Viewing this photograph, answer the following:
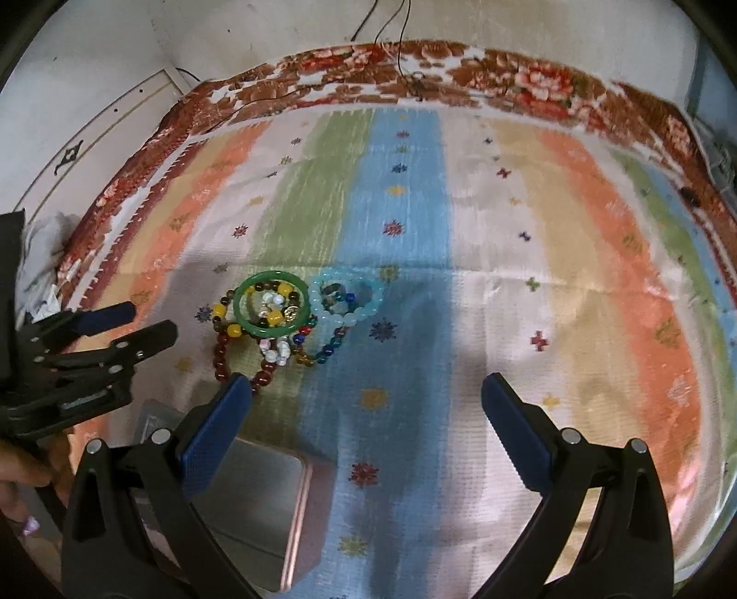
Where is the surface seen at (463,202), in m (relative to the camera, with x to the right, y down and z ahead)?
(0.109, -0.111, 0.302)

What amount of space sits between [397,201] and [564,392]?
0.869 ft

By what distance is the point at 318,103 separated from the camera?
523mm

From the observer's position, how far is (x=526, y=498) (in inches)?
5.70

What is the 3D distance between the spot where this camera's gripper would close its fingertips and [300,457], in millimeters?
60

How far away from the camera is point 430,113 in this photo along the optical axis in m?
0.448

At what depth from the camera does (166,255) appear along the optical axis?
323mm

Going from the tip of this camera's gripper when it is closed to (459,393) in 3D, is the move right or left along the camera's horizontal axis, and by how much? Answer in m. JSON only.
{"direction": "right", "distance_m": 0.068}

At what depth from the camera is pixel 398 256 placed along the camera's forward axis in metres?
0.273

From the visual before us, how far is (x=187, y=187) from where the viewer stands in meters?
0.414

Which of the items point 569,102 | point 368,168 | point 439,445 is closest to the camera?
point 439,445

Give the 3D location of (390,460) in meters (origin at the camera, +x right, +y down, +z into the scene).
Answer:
(0.015, 0.116, 0.178)

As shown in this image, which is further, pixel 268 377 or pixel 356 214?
pixel 356 214

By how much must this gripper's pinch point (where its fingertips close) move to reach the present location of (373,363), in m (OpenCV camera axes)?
(0.003, 0.015, 0.093)

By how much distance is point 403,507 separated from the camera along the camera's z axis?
0.512 feet

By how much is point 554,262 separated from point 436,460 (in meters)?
0.225

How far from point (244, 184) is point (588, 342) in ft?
1.591

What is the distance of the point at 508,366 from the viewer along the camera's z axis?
20.5 cm

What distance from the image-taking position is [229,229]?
0.329 m

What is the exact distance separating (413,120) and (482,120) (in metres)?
0.133

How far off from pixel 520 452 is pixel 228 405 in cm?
10.2

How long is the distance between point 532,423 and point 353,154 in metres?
0.411

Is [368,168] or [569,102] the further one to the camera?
[569,102]

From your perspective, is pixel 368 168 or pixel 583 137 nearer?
pixel 368 168

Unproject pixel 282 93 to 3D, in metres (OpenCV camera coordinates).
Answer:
(-0.236, -0.559, 0.599)

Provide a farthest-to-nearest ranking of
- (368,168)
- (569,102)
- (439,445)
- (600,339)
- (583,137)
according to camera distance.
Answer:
(569,102), (583,137), (368,168), (600,339), (439,445)

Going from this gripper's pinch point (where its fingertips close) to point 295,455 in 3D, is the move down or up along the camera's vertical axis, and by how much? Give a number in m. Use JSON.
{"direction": "down", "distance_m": 0.046}
